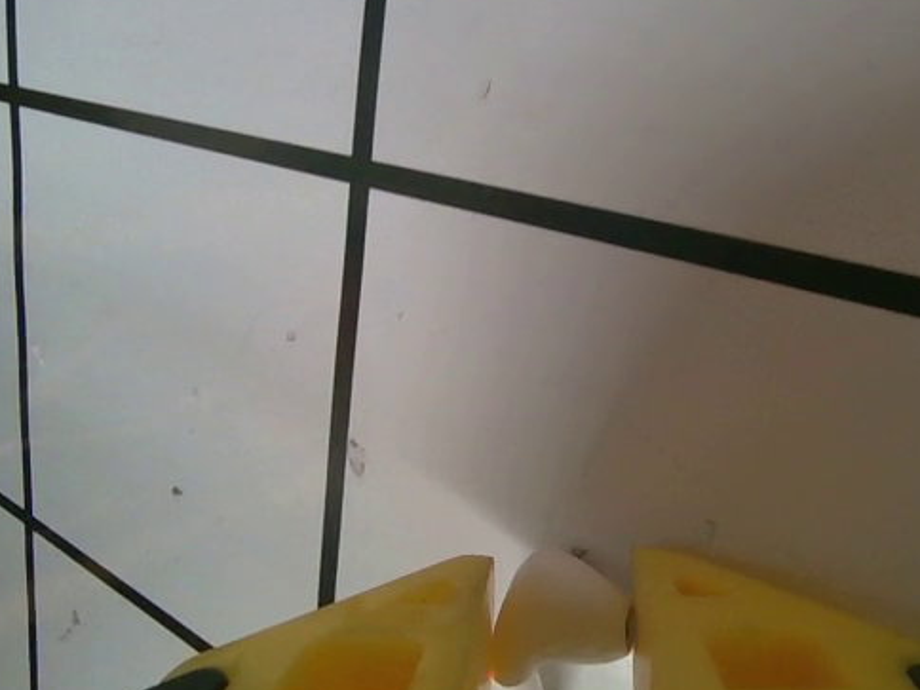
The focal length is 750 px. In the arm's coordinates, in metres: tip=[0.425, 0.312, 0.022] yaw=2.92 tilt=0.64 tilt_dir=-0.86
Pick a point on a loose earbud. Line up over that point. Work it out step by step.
Loose earbud: at (557, 616)
Spot straight below the gripper: (563, 590)
Gap right in the image: about -0.001 m
Gap up in the image: about -0.003 m
Image right, in the arm's axes = (cos(yaw), sin(yaw)) = (cos(2.92), sin(2.92)) = (-0.976, 0.220)
Image up, in the arm's axes = (-sin(yaw), cos(yaw)) = (-0.220, -0.976)
Move = gap right * image right + gap up * image up = -0.001 * (-0.976, 0.220) + (-0.003) * (-0.220, -0.976) = (0.002, 0.003) m
Target = tip + move = (0.425, 0.312) + (0.002, 0.003) = (0.427, 0.315) m
Distance to move = sqrt(0.002^2 + 0.003^2) = 0.004 m
Lined up to begin with (within 0.02 m)? 0.004 < 0.02, so yes
